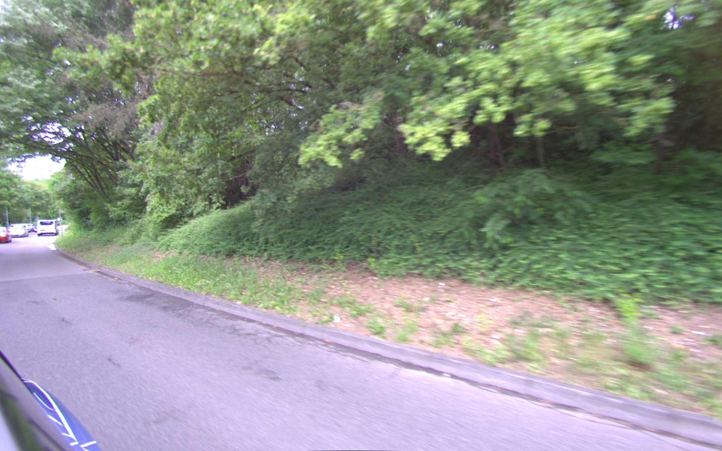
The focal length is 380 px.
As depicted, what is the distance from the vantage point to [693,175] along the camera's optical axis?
4.60 metres

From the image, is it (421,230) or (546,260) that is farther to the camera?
(421,230)

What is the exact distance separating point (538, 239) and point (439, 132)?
2161mm

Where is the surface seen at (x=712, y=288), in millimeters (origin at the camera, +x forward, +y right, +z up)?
(3811, 3630, -638)

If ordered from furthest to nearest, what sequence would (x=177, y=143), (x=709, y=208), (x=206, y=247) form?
(x=177, y=143), (x=206, y=247), (x=709, y=208)

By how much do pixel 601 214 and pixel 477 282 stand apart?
76.5 inches

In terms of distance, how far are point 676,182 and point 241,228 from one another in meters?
8.57

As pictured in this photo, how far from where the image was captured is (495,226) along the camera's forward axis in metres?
5.84

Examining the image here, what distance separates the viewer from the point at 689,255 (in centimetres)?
411

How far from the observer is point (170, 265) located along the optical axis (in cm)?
1030

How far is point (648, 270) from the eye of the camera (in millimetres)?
4257

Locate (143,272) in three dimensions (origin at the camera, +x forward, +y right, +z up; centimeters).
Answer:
(1042, -590, -130)

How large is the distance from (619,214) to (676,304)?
54.4 inches

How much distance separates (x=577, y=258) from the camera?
4776 mm

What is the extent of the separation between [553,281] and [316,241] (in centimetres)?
469

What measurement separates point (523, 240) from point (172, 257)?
10515 millimetres

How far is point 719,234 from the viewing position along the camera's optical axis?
13.4ft

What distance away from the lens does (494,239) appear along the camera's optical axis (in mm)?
5664

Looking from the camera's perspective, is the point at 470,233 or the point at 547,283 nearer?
the point at 547,283

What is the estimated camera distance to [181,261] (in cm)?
1063

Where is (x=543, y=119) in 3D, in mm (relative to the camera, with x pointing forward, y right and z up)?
(3832, 1924, 1038)

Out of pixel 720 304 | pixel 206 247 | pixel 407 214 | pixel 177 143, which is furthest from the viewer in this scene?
pixel 177 143

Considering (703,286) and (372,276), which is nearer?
(703,286)
